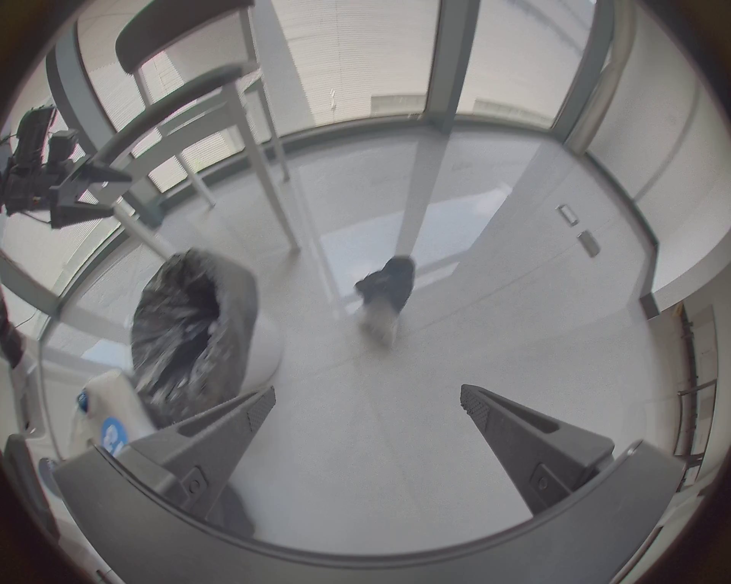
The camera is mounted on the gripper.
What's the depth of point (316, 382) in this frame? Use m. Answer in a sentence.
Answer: The photo places point (316, 382) at a depth of 0.401 m.
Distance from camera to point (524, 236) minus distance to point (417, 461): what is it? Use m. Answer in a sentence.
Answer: Seen from the camera, point (524, 236) lies further off than point (417, 461) by about 0.229 m.
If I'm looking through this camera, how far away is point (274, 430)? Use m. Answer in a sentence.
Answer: Seen from the camera, point (274, 430) lies at a depth of 0.355 m.
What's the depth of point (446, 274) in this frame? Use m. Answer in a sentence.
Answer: The depth of point (446, 274) is 0.502 m.
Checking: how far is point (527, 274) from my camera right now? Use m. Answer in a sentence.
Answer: The scene depth at point (527, 274) is 0.499 m.
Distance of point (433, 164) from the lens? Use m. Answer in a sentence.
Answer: In this image, the depth of point (433, 164) is roughly 0.696 m.
